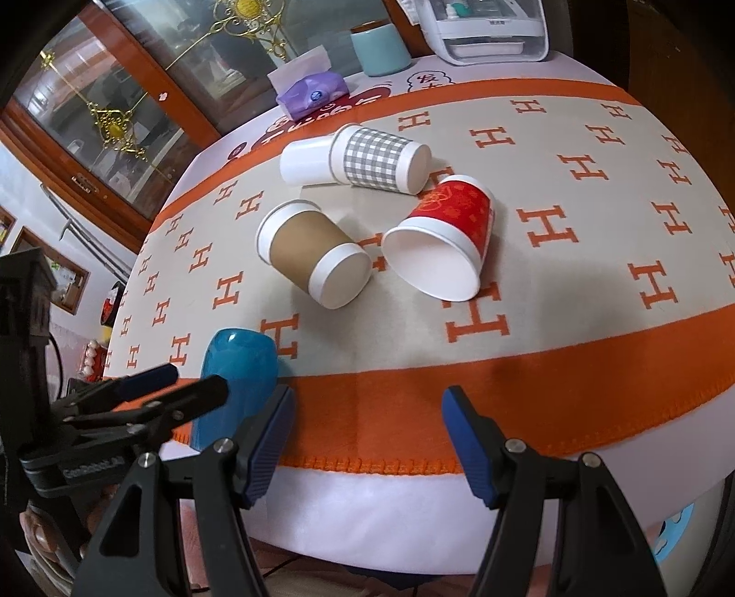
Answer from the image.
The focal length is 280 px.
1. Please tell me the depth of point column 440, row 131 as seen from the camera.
Its depth is about 29.2 cm.
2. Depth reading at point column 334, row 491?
Roughly 17.9 cm.
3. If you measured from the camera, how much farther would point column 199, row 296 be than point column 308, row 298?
About 7.2 cm further away.
